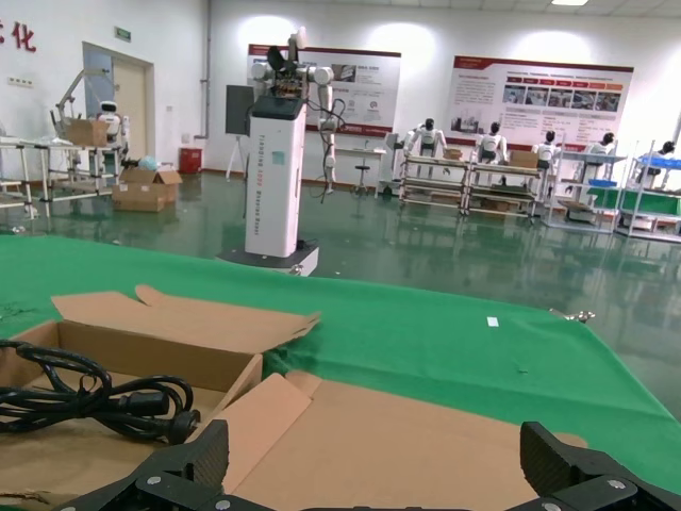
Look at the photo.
Straight-line distance, pixel (233, 236) to pixel (381, 192), in m? A rough figure will do.
=> Around 3.1 m
Which sits in front relative to the camera, pixel (150, 358) or pixel (478, 137)?
=> Pixel (150, 358)
What distance is pixel (381, 192) from the camera at, in m? A rough figure will do.
=> Around 6.6 m
Taking depth into account, what's the distance between pixel (478, 137) and pixel (168, 472), in m? A rough figure will do.
=> Around 6.7 m
At what distance from the camera does pixel (168, 472) appear, in m? A rough figure will do.
=> Around 0.1 m
Which sits closer to the camera, pixel (509, 186) or pixel (233, 236), in this frame?
=> Pixel (233, 236)
Between pixel (150, 358) and pixel (607, 233), how far is it, in m? A rough figure will do.
=> Around 6.1 m
